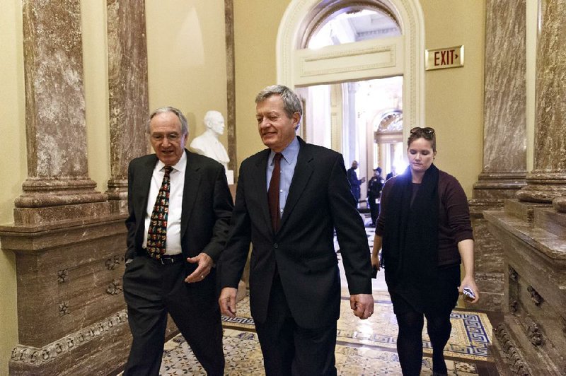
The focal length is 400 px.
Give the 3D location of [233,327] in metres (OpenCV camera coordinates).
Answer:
(-0.48, 1.36, 3.84)

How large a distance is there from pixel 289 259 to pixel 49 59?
7.68 ft

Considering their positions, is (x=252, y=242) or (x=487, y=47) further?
(x=487, y=47)

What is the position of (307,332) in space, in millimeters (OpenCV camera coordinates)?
(108, 641, 1751)

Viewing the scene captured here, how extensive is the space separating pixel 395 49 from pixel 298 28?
4.38 feet

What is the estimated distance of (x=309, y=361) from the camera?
173 centimetres

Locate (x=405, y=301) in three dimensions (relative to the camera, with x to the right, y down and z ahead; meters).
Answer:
(0.70, 0.65, 2.26)

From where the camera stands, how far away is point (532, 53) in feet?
13.7

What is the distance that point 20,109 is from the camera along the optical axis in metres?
2.71

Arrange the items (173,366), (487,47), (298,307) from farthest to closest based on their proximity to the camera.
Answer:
(487,47)
(173,366)
(298,307)

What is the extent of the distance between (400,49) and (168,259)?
402 cm

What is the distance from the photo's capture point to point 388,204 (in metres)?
2.39

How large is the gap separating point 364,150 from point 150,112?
1560cm

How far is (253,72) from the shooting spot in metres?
5.56

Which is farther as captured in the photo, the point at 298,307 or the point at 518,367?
the point at 518,367

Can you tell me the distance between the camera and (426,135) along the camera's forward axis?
7.55 ft

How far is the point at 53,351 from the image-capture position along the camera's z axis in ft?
8.68

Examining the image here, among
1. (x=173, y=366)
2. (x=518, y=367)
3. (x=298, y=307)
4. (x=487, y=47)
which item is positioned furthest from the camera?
(x=487, y=47)

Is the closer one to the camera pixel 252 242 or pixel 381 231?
pixel 252 242

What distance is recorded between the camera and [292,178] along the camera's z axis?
1.78 m

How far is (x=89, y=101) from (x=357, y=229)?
2639 millimetres

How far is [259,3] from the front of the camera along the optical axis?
5465mm

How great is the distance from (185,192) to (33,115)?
1.37 metres
